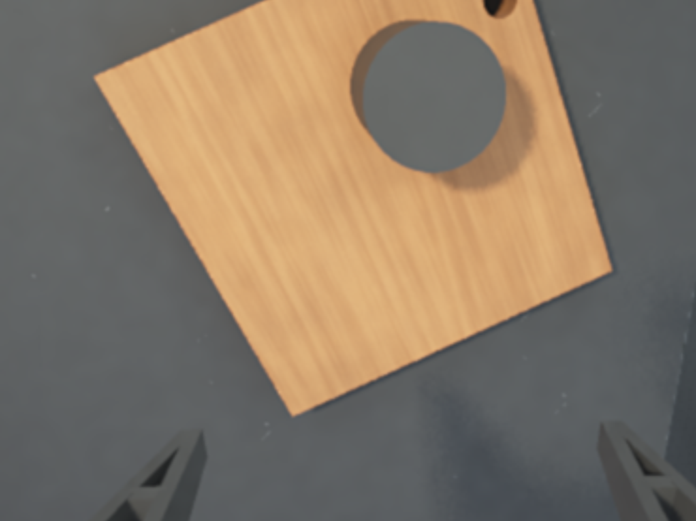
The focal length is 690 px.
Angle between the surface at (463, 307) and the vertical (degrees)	90
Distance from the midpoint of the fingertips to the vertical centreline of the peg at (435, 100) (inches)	2.8
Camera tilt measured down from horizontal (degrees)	70
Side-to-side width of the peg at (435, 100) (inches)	1.9
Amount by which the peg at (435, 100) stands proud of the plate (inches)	1.6
